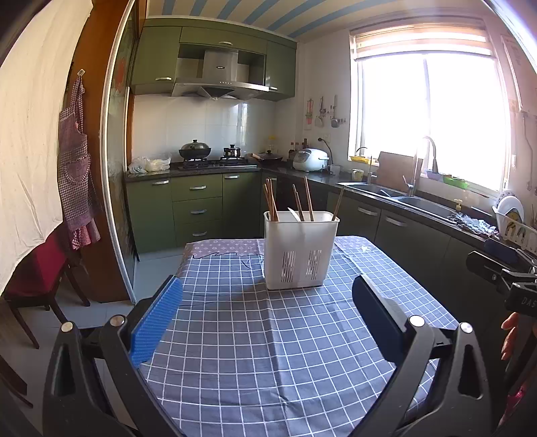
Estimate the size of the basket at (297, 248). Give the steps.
Real size ≈ 13.9 cm
Edges: (264, 250), (332, 250)
Size in pixels = 332 - 264 = 68 px
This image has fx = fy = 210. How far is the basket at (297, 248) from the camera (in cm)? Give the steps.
Distance = focal length × real size / size in pixels = 210 × 13.9 / 68 = 42.9 cm
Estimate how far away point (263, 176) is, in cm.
195.7
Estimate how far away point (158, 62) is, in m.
1.262
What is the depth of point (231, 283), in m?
0.443
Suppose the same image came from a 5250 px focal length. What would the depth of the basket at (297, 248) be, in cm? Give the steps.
Distance = focal length × real size / size in pixels = 5250 × 13.9 / 68 = 1073.2 cm
